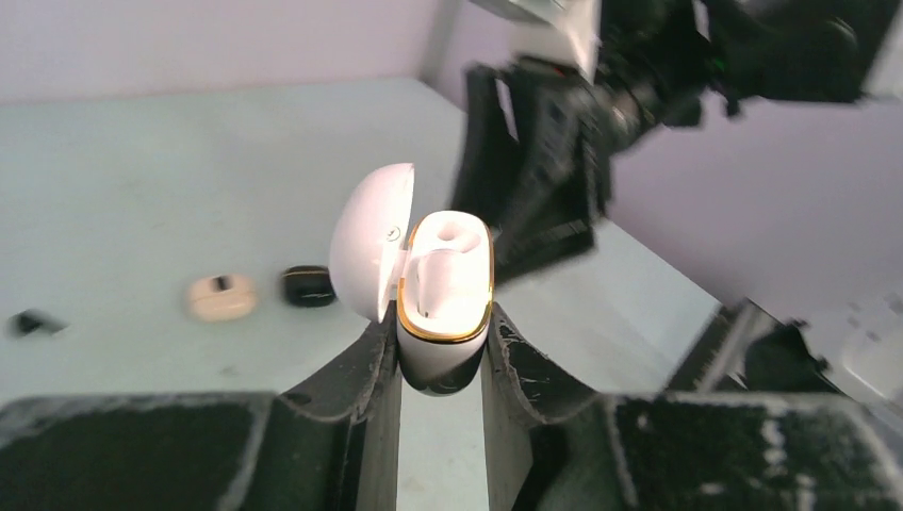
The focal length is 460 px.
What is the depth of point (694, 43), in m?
0.275
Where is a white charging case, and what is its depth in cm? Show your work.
Position in the image: (430, 272)
Edges: (353, 194), (482, 344)
Size in the image = √((482 − 353)² + (344 − 194)²) = 198 px
Physical size ≈ 4.7 cm
Depth = focal length × physical size / size in the image = 460 × 4.7 / 198 = 10.9 cm
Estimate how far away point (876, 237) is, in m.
0.580
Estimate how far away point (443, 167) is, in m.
0.710
